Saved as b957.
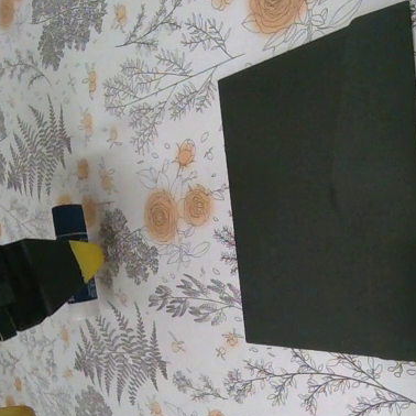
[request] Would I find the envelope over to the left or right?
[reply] Right
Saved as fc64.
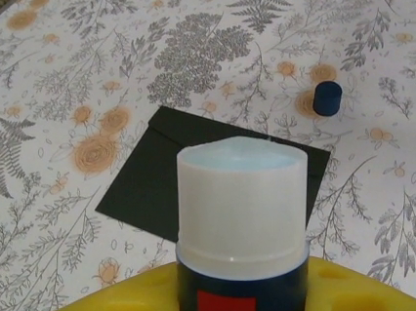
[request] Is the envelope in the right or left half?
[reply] Left
